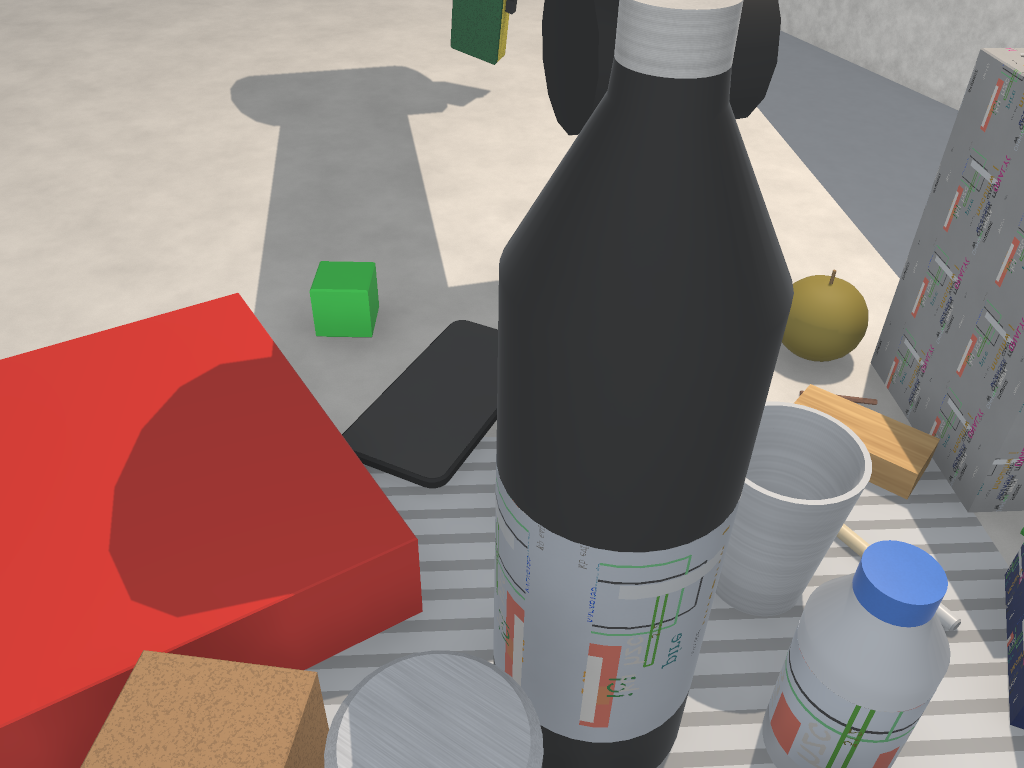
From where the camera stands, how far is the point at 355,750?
0.833 feet

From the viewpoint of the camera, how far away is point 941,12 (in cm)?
348.6

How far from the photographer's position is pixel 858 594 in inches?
12.57

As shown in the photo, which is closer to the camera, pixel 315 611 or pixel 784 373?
pixel 315 611

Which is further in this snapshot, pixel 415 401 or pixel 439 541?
pixel 415 401

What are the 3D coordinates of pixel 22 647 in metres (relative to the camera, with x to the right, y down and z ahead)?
(-0.202, 0.109, 0.354)

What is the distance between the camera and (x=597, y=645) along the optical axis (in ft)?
0.999

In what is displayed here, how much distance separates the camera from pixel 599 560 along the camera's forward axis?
0.909 ft

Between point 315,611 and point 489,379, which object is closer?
point 315,611

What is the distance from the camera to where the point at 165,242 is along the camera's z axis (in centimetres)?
73.2

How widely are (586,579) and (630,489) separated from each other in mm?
45

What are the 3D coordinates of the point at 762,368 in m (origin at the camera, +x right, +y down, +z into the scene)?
(0.071, -0.004, 0.244)

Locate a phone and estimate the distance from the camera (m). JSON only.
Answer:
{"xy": [433, 409], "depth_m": 0.553}

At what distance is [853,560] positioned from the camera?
47.3 centimetres

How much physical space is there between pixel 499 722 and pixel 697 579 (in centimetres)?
8.3

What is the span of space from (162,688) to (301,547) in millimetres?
90

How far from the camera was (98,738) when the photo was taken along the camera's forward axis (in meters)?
0.310

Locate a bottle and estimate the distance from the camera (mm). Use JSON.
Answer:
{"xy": [631, 391], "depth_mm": 233}

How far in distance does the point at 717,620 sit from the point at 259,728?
234 mm
